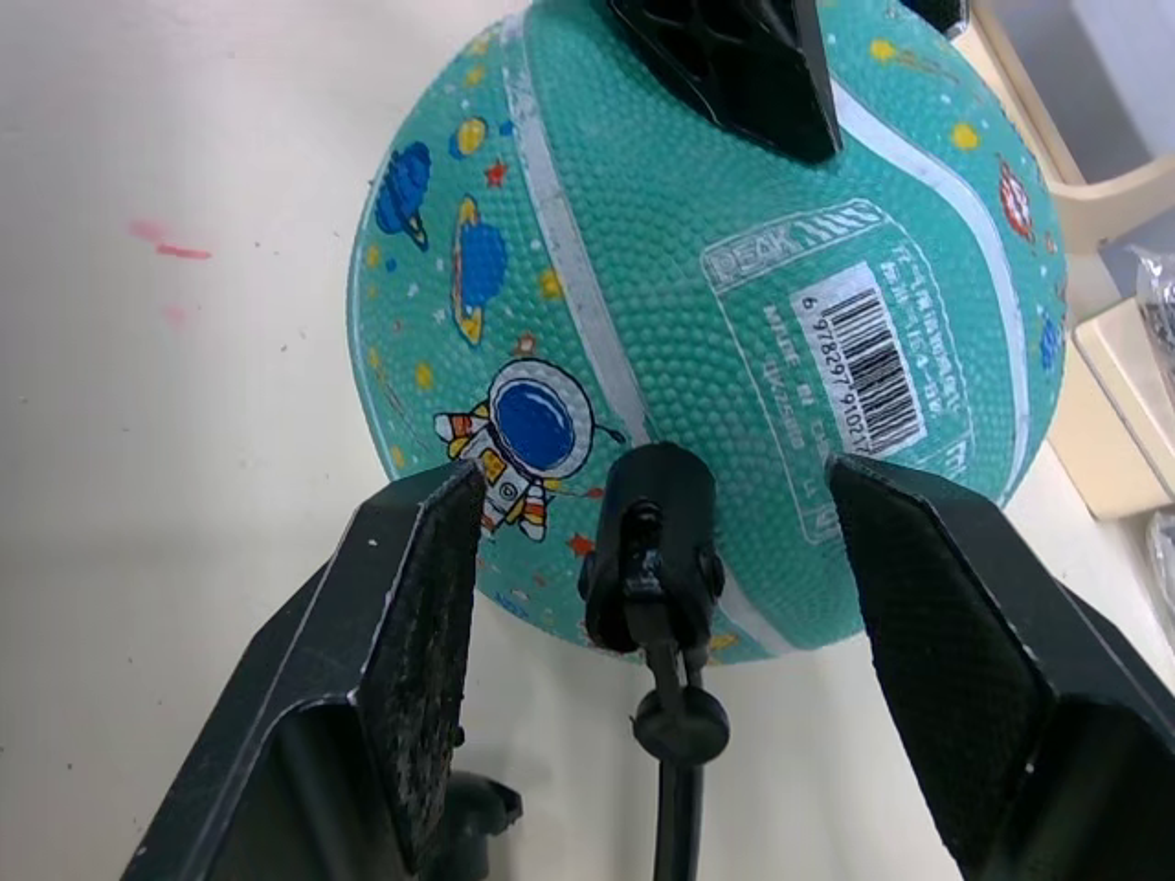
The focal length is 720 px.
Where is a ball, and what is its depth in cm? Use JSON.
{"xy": [593, 276], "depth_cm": 11.0}
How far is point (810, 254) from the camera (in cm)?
10.9
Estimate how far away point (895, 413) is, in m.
0.113
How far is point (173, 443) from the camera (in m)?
0.204
